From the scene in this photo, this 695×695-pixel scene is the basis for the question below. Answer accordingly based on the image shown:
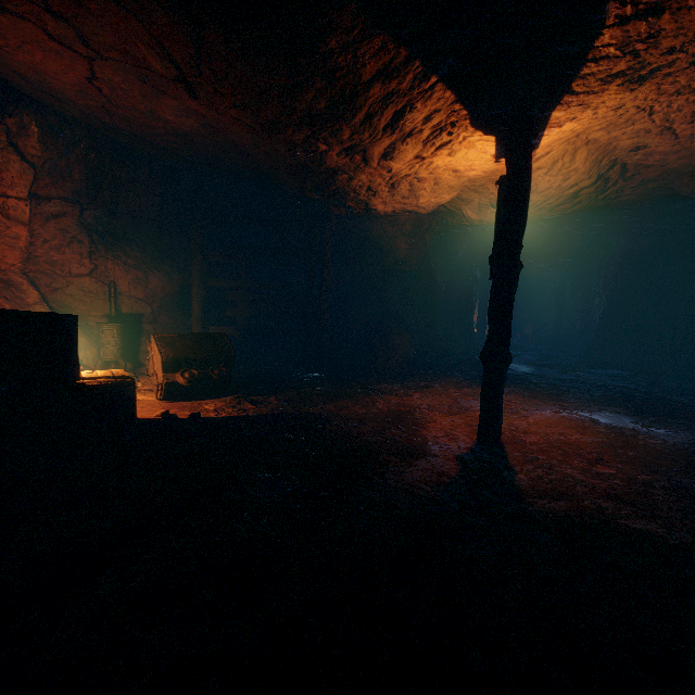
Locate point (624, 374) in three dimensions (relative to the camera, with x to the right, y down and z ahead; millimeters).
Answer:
(9943, 953, 12453)

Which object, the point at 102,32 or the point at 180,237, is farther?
the point at 180,237

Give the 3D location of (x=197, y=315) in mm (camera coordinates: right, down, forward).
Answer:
(-4088, -871, 9445)

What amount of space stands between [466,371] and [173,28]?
34.2 feet

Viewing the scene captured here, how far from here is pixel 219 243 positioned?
34.2 ft

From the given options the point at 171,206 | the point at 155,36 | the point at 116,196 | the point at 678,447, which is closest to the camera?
the point at 155,36

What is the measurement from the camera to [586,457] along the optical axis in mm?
5133

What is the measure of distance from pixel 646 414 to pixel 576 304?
11810mm

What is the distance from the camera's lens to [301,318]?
402 inches

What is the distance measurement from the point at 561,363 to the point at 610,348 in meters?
1.74

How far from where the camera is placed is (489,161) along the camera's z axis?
680 centimetres

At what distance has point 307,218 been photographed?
10.2 meters

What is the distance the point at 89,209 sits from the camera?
8.14 meters

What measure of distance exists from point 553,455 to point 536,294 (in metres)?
20.6

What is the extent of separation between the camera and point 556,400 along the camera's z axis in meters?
8.16

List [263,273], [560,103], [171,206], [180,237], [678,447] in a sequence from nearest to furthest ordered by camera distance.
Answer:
[560,103]
[678,447]
[171,206]
[180,237]
[263,273]

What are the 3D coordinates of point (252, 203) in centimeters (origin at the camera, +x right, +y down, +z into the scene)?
(-276, -418, 1009)

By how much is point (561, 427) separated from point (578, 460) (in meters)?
1.31

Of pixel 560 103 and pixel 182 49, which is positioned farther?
pixel 560 103

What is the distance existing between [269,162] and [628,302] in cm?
1379

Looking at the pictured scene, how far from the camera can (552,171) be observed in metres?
7.34

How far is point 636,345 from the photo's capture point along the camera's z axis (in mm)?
13023
